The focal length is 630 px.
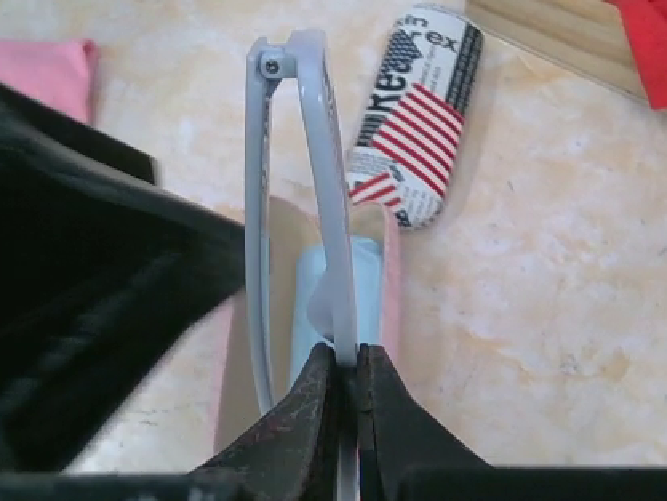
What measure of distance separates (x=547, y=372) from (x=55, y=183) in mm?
307

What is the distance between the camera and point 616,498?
0.106 feet

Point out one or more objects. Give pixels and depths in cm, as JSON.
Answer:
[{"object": "thin grey-framed sunglasses", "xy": [327, 188], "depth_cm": 10.7}, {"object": "flag-printed case", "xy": [413, 122], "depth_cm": 37.4}]

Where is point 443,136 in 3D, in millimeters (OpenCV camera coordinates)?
(66, -68, 375)

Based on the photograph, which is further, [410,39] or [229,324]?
[410,39]

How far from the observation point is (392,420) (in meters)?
0.095

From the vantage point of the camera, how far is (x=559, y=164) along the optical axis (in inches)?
15.61

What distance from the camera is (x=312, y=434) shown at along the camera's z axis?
9.0 centimetres

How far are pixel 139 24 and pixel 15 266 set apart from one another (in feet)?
1.354

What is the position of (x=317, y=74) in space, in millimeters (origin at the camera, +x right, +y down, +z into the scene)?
(-3, -30, 107)

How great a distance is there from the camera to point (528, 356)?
1.149 feet

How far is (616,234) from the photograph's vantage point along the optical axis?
0.374 meters

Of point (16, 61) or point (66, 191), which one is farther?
point (16, 61)

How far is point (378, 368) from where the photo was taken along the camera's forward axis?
0.403ft

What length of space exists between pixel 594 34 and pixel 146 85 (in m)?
0.301

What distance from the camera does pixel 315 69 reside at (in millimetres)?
107

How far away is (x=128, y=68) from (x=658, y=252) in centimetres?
37.5
